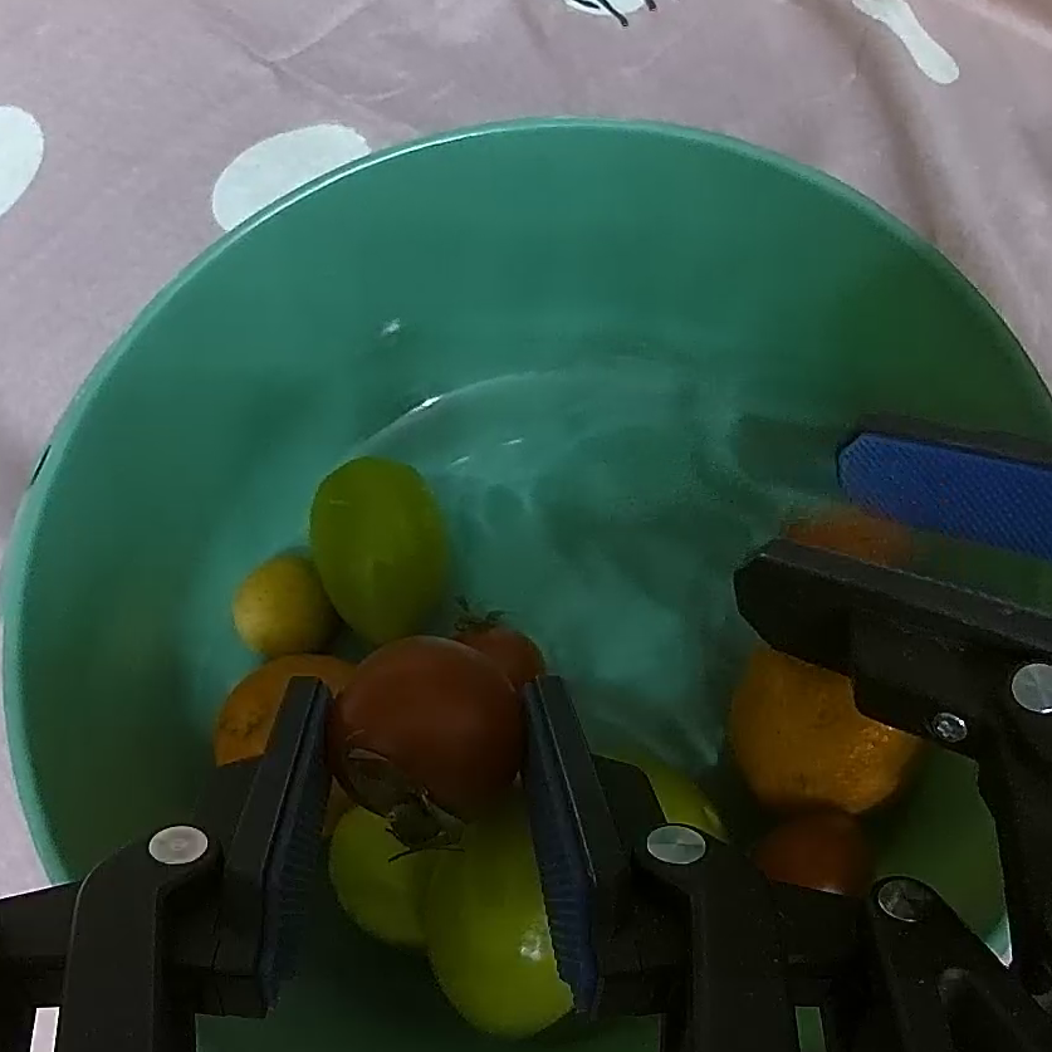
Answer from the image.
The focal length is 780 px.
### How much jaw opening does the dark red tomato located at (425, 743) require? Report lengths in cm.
about 2.8 cm

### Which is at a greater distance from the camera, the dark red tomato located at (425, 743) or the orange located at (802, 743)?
the orange

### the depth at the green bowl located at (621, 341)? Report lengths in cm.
about 20.2 cm

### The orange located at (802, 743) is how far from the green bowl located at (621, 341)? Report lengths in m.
about 0.116 m

